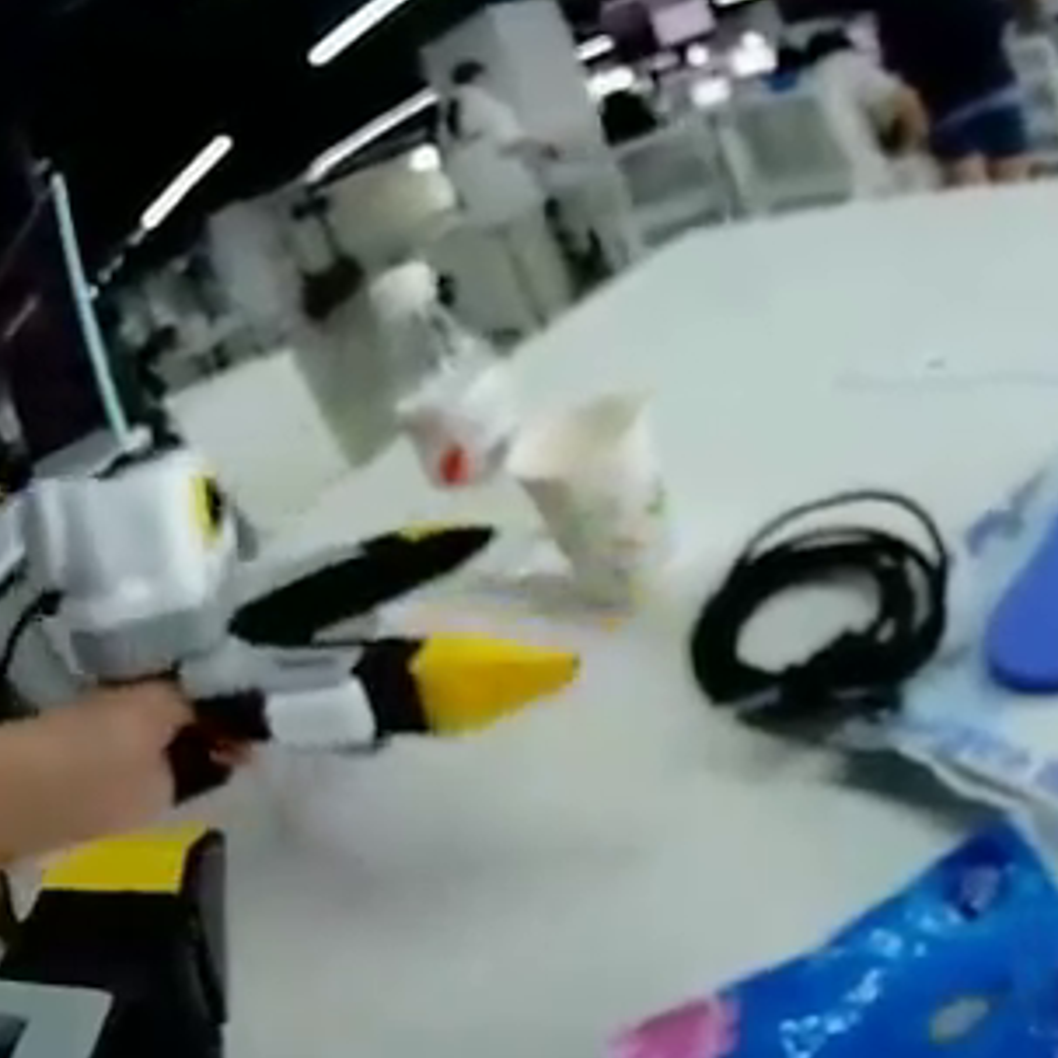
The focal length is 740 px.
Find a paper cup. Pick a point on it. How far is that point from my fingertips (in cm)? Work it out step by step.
Where the fingertips would meet: at (700, 820), depth: about 12.8 cm
Paper cup: at (605, 525), depth: about 32.4 cm
Forward = object depth - fingertip depth = 32.4 - 12.8 = 19.6 cm
Right of the fingertips: about -2.6 cm
Down from the fingertips: about -5.2 cm
Total distance = sqrt(forward^2 + right^2 + down^2) = sqrt(19.6^2 + (-2.6)^2 + (-5.2)^2) = 20.4 cm
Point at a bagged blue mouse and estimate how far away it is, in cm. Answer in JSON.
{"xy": [923, 1038], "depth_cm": 13.1}
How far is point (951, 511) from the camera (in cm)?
32.3
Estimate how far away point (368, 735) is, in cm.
20.4
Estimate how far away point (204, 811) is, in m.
0.316
